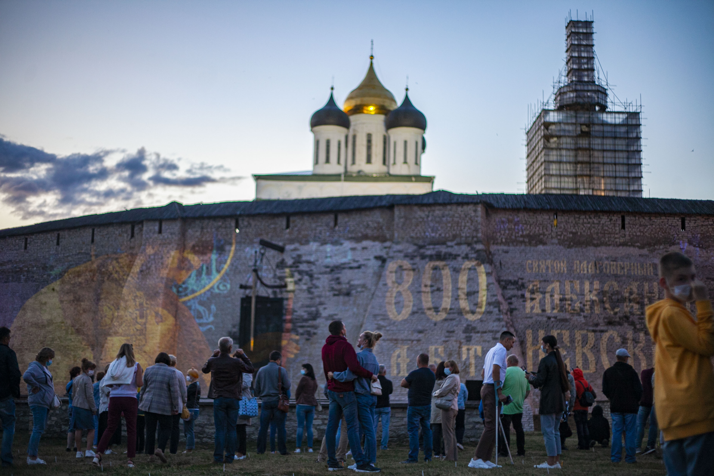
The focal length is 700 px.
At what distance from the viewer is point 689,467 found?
3.40 meters

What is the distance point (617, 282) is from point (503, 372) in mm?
11628

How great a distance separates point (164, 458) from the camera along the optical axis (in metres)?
7.57

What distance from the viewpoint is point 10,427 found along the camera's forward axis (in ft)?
23.5

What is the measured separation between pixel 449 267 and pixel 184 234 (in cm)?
805

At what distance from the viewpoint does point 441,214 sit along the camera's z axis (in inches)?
729

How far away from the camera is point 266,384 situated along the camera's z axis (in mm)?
9086

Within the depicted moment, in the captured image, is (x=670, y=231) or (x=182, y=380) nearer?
(x=182, y=380)

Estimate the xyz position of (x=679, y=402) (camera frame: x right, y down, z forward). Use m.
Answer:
(1.57, 0.80, 3.43)

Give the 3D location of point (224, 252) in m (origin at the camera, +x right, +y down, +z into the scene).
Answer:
(-3.78, 0.42, 20.11)

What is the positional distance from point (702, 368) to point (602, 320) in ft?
48.8

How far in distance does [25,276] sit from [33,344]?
243cm

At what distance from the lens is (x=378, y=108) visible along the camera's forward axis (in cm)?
3794

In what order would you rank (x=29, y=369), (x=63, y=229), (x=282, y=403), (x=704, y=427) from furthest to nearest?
1. (x=63, y=229)
2. (x=282, y=403)
3. (x=29, y=369)
4. (x=704, y=427)

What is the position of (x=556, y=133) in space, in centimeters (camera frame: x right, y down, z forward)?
(1166, -610, 4109)

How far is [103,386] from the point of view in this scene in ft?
24.2

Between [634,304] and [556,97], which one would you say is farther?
[556,97]

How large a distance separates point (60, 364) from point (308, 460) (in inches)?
623

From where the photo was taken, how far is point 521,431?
29.3 feet

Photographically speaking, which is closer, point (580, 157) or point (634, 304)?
point (634, 304)

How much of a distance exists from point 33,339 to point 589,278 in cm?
1698

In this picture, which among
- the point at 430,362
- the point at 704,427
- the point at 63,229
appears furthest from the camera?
the point at 63,229

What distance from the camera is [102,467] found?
23.1 feet
